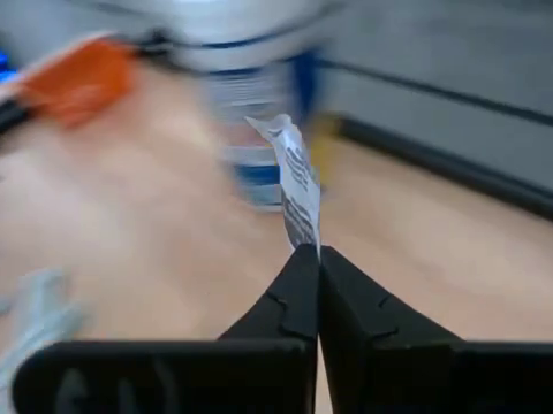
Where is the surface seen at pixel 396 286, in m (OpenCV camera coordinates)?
(0.095, 0.063, 0.292)

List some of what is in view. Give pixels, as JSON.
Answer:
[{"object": "white packet", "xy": [304, 239]}]

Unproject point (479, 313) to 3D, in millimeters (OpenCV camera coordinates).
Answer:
(146, 76, 264)

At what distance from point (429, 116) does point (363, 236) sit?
0.239 meters

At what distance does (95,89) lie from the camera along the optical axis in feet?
2.033

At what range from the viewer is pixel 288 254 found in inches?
13.20

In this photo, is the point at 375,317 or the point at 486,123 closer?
the point at 375,317

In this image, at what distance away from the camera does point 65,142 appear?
22.58 inches

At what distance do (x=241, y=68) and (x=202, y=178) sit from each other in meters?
0.195

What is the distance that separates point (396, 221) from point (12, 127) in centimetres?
66.8

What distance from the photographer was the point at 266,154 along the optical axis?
0.325 meters

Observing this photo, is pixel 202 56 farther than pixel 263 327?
Yes

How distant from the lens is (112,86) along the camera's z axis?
25.05 inches

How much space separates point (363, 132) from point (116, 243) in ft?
0.952

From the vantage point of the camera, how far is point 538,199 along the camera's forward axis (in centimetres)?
30.6

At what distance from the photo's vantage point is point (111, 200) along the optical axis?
447mm

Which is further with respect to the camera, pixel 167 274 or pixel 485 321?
pixel 167 274

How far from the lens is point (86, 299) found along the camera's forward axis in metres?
0.351
